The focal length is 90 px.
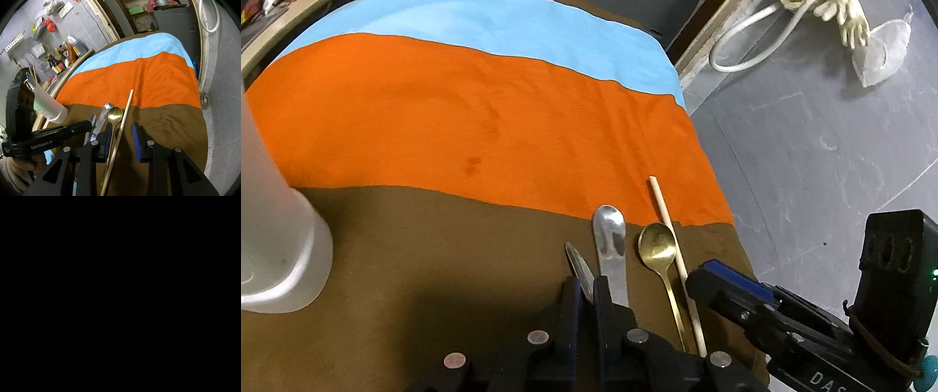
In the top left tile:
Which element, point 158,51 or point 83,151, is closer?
point 83,151

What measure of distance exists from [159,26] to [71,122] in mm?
1057

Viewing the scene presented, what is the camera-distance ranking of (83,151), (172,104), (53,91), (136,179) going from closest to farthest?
(83,151), (136,179), (172,104), (53,91)

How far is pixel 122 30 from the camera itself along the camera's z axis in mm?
1491

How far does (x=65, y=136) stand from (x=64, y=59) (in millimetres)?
985

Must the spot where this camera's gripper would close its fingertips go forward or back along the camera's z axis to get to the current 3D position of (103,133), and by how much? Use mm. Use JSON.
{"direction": "back", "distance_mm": 33}

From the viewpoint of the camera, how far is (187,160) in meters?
0.047

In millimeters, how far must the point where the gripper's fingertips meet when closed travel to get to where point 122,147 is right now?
29

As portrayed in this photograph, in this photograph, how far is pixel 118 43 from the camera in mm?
355

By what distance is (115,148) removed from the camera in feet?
0.382

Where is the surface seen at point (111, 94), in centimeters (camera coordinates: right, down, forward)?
(-2.0, -1.6, 20.2)

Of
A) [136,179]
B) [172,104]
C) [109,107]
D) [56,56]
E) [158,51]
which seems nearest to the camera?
[136,179]

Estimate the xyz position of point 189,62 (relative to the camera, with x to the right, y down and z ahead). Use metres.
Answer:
(0.198, -0.115, 0.199)

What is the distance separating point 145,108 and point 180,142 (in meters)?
0.077

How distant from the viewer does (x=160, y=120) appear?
122 mm

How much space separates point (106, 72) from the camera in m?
0.272

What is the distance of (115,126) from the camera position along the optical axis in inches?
5.67

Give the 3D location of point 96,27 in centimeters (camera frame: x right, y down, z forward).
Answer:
(-19.6, -58.7, 53.8)

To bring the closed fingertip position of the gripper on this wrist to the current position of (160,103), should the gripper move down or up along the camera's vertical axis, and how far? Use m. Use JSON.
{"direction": "up", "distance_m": 0.033}

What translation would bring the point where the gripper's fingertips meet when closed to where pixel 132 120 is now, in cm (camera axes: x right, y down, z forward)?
(1.6, -0.8, 1.1)

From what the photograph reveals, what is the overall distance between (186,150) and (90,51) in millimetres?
878

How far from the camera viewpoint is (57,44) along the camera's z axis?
698 millimetres

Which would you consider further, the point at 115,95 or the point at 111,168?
the point at 115,95

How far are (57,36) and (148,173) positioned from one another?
116.9 centimetres

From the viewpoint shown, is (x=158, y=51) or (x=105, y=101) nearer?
(x=105, y=101)

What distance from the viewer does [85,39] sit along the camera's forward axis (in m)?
0.646

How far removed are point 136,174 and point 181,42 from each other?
1160mm
